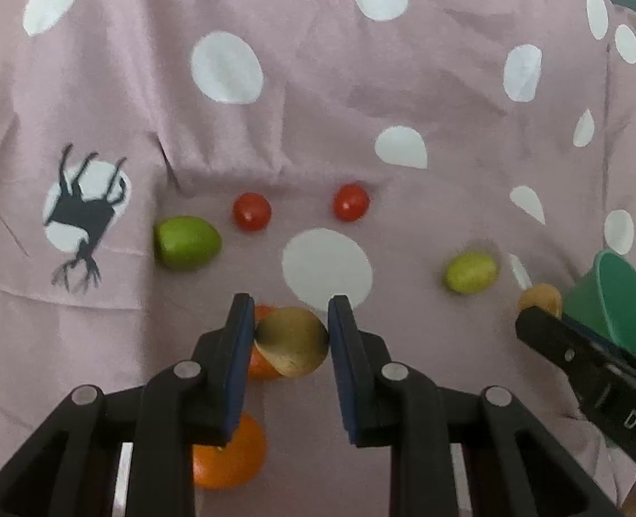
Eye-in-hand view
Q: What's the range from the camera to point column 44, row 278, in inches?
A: about 6.7 inches
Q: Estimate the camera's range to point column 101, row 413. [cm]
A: about 6.5 centimeters
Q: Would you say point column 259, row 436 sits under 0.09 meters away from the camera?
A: nope
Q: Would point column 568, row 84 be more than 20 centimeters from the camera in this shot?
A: yep
